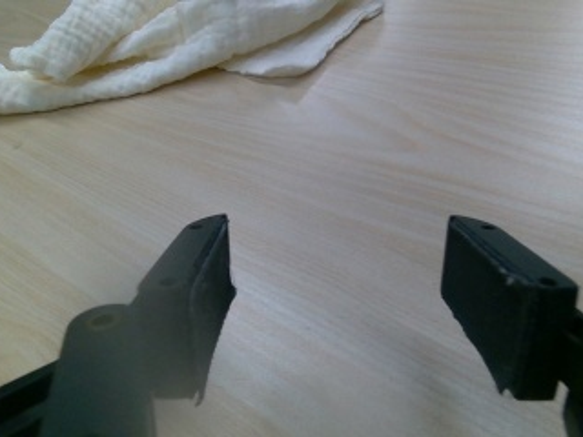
Distance of the spot at (168, 366) from the lens? Reply in plain English.

About 6.9 cm.

Is the spot at (199, 66) nearer to the point the photo was taken from than the spot at (328, 201)?

no

How far is it from the spot at (328, 201) over to the spot at (478, 355)? Reply in plain English.

They're about 8.2 cm apart.

Which object lies further away from the lens, the spot at (212, 31) or the spot at (263, 352)? Reply in plain English.

It would be the spot at (212, 31).

